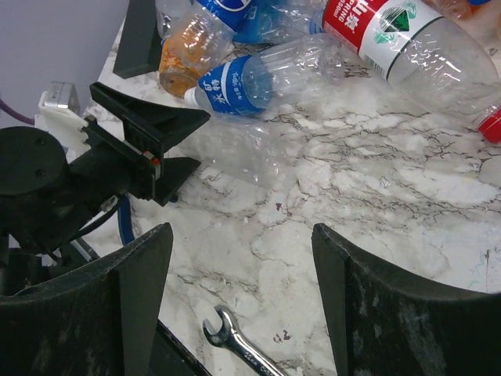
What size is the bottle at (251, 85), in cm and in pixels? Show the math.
Real size ≈ 19.8 cm
Edge pixels: (190, 106), (340, 56)
Apparent size = √((340 - 190)² + (106 - 56)²) = 158 px
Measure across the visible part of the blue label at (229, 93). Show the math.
Real size ≈ 5.9 cm
Edge pixels: (223, 64), (235, 115)
Apparent size = √((235 - 223)² + (115 - 64)²) = 52 px
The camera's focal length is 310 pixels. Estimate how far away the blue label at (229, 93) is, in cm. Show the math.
Depth = focal length · real size / apparent size = 310 · 5.9 / 52 = 35.2 cm
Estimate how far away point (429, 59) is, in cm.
24.3
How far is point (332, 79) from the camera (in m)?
0.345
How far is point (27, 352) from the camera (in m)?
0.057
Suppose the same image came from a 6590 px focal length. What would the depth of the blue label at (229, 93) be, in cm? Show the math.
Depth = focal length · real size / apparent size = 6590 · 5.9 / 52 = 747.7 cm
